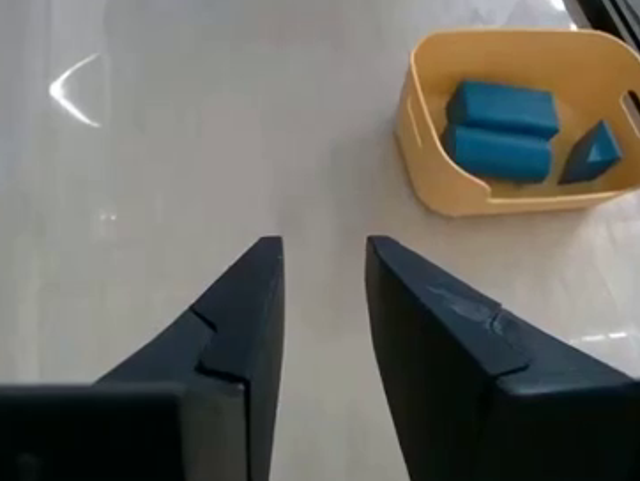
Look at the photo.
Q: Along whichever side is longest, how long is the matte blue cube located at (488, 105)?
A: 6.3 cm
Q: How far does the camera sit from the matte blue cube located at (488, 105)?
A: 34.4 cm
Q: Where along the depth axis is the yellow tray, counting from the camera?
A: 36.4 cm
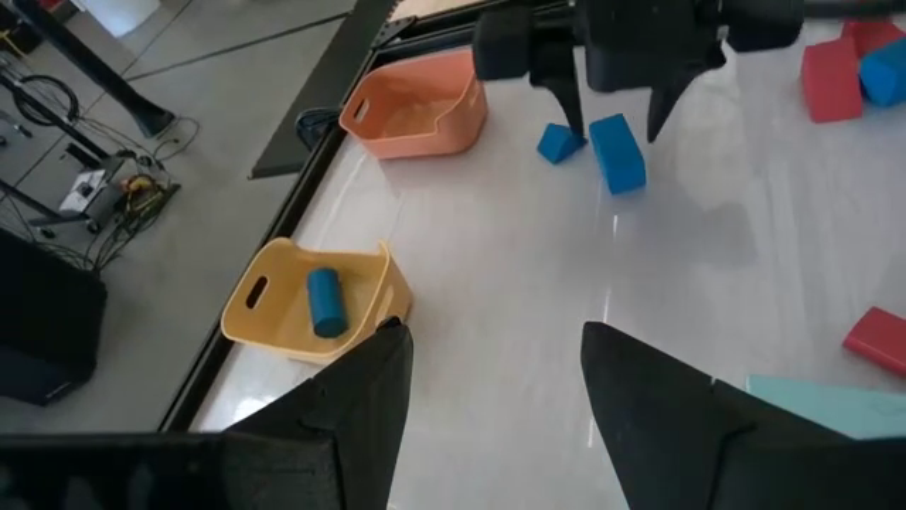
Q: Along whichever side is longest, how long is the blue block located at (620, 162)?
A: 6.5 cm
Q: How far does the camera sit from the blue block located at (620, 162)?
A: 36.3 cm
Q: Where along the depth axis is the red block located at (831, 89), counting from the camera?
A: 33.9 cm
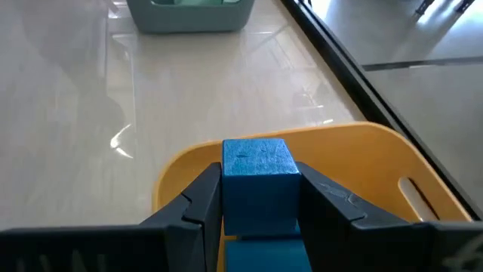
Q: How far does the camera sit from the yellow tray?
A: 16.4 cm
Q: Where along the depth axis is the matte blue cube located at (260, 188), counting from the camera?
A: 8.8 cm
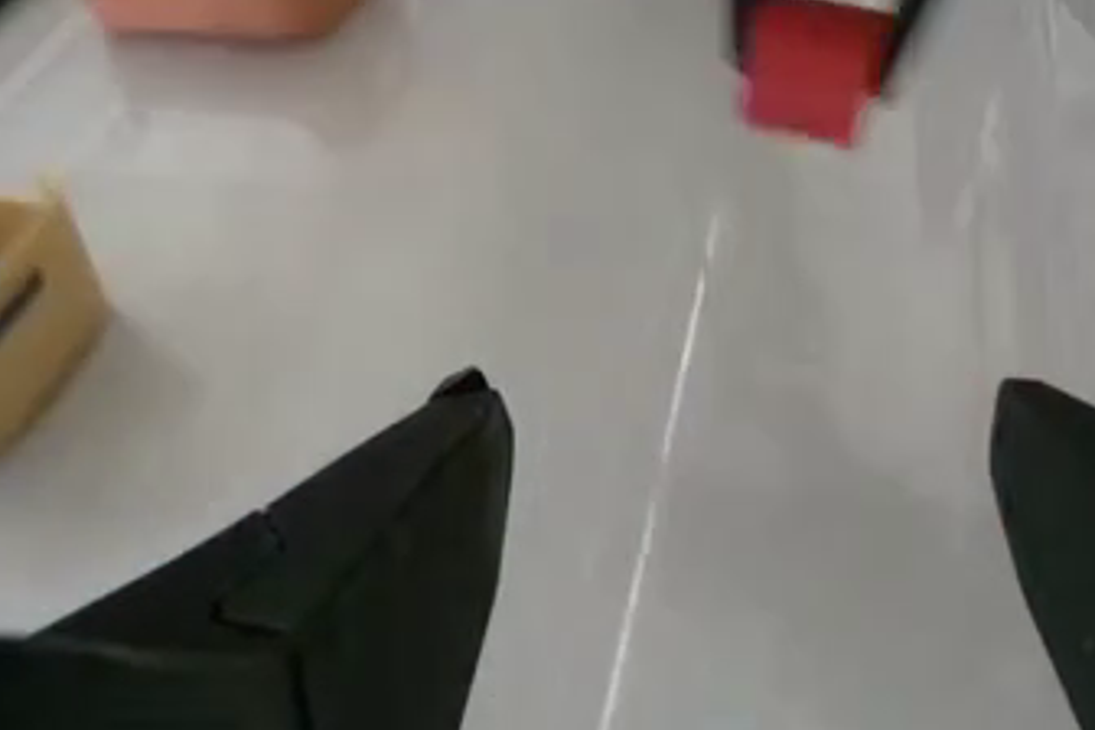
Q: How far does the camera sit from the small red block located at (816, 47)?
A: 23.6 cm
